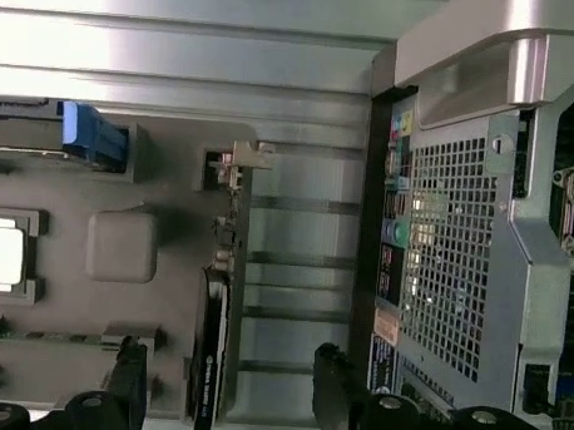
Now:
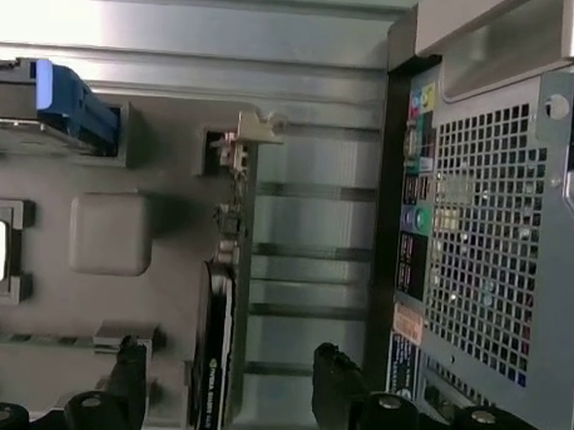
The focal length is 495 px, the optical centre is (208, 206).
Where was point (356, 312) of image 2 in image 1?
[341, 316]
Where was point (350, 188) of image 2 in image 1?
[337, 202]
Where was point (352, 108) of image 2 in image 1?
[340, 129]
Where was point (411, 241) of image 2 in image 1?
[390, 252]
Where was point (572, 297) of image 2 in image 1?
[512, 306]
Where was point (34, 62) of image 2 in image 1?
[61, 102]
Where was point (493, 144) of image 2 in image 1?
[457, 170]
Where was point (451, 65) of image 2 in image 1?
[426, 96]
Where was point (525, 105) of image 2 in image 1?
[482, 139]
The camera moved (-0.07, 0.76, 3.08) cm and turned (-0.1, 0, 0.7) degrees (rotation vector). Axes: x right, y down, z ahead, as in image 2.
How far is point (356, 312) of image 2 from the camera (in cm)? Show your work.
Same point in image 1: (341, 316)
Lens distortion: small
Without the rotation = (341, 316) rotated by (0.1, 0, -0.7) degrees = (342, 313)
Disparity in x = 342 - 356 = -14 px
Pixels from centre = 342 - 208 = 134 px
Depth = (focal length * move right - pixels from centre * move ahead) / disparity = (495 * (-0.07) - 134 * 3.08) / (-14) = (-34.65 - 412.72) / (-14) = -447.37 / (-14) = 32.0 cm
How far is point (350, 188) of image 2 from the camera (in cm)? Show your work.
Same point in image 1: (337, 202)
Lens distortion: small
Without the rotation = (337, 202) rotated by (0.1, 0, -0.7) degrees = (337, 200)
Disparity in x = 337 - 350 = -13 px
Pixels from centre = 337 - 208 = 129 px
Depth = (focal length * move right - pixels from centre * move ahead) / disparity = (495 * (-0.07) - 129 * 3.08) / (-13) = (-34.65 - 397.32) / (-13) = -431.97 / (-13) = 33.2 cm
